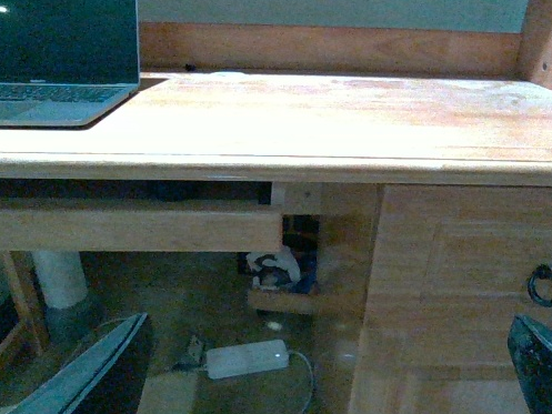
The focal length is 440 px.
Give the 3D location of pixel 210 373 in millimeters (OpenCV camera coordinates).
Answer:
(-147, 374, 976)

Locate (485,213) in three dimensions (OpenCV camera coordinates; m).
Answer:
(0.215, 0.007, 0.447)

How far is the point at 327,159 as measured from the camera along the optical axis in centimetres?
42.6

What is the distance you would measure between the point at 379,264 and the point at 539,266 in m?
0.17

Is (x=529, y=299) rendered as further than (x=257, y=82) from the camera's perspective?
No

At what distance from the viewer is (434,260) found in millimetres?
472

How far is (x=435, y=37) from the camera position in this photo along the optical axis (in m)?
0.87

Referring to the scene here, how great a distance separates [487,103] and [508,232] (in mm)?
266

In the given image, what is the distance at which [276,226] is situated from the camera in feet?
1.42

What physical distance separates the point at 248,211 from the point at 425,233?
18.7 cm

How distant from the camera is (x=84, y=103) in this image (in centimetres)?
56.3

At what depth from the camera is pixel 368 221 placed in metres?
0.47

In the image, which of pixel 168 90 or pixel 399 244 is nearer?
pixel 399 244

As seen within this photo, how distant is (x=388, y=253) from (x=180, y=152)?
0.24 metres

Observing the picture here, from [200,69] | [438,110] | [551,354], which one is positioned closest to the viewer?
[551,354]

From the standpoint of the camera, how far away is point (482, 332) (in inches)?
20.68

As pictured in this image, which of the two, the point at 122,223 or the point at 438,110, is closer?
the point at 122,223

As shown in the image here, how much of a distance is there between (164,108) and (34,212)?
9.30 inches

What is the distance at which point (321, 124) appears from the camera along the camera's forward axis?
533mm

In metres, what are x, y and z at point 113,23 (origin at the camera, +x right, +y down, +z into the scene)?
(-0.233, -0.263, 0.649)

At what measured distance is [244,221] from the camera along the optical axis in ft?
1.39

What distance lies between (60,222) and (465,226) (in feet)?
1.31

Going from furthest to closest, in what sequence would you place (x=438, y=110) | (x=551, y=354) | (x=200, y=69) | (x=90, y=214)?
(x=200, y=69) > (x=438, y=110) > (x=90, y=214) > (x=551, y=354)
